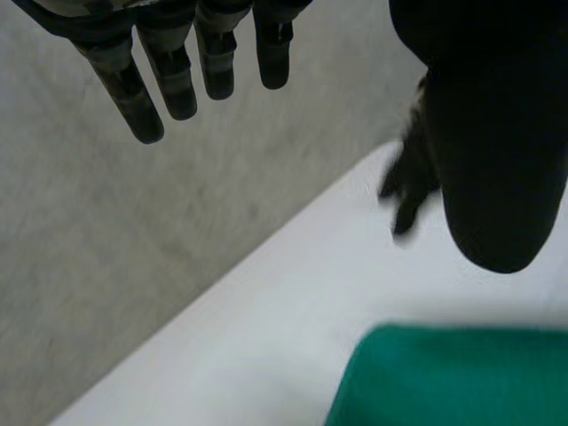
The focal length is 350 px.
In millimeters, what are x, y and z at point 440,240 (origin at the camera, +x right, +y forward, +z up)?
(175, 391, -28)

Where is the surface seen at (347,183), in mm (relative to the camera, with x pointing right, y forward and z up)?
(131, 731, 69)

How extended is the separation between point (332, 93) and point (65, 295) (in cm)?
70.7

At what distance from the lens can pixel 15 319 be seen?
0.523 m

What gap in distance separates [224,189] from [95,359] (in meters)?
0.377

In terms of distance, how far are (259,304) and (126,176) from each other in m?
0.336

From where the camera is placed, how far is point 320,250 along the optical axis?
1.717 ft

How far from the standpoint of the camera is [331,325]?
0.362m

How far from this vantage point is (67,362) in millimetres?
559

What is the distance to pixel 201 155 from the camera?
2.235 feet

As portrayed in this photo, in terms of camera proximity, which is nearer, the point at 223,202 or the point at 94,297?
the point at 94,297

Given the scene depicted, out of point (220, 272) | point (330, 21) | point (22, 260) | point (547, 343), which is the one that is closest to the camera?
point (547, 343)

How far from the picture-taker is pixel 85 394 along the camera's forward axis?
0.518 m

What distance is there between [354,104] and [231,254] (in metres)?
0.506

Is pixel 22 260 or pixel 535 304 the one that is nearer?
pixel 535 304

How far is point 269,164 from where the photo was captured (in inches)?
30.09

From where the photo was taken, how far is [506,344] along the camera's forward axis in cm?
24.8

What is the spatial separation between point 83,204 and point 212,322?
295 millimetres

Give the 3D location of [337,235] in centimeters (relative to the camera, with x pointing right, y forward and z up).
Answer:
(8.1, 53.6, -3.0)

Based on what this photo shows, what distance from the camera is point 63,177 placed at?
21.92 inches

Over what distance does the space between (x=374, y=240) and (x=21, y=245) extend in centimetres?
52.5

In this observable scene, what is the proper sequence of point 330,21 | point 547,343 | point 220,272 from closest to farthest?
point 547,343
point 220,272
point 330,21

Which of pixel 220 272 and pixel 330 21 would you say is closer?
pixel 220 272
